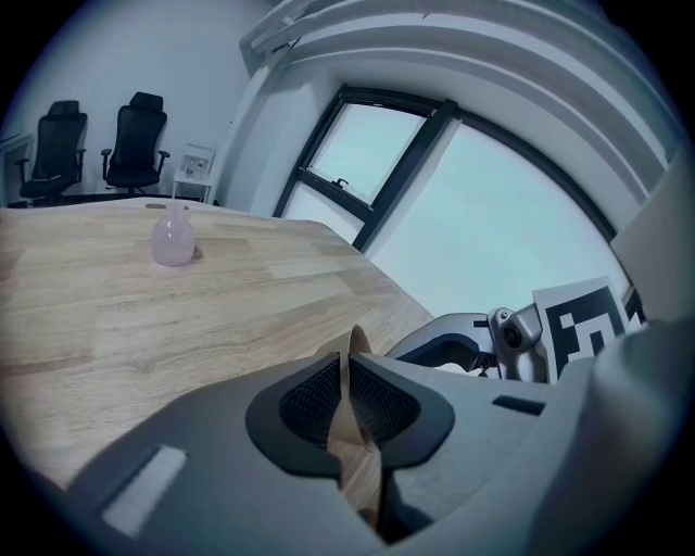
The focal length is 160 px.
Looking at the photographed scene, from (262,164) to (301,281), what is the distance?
1.39m

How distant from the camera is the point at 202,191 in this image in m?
1.39

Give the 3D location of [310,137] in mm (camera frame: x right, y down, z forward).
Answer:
(-310, -1195, 1169)

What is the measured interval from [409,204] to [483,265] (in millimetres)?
555

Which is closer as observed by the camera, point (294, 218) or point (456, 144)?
point (456, 144)

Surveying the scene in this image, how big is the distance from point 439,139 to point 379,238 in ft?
2.41

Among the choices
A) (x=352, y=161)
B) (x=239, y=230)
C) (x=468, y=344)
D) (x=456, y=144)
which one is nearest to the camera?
(x=468, y=344)

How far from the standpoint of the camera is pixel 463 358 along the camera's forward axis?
125 millimetres

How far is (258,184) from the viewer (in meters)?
1.19

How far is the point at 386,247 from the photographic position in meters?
1.04

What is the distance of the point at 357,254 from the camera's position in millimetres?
728

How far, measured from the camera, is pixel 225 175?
149.6cm

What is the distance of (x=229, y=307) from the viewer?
0.684 ft

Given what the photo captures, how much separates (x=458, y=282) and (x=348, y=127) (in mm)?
1409

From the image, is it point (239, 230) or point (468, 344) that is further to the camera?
point (239, 230)

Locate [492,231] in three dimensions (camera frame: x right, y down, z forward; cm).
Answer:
(79.0, -22.8, 69.4)

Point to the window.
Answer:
[436,205]

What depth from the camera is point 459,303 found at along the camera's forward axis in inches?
32.44
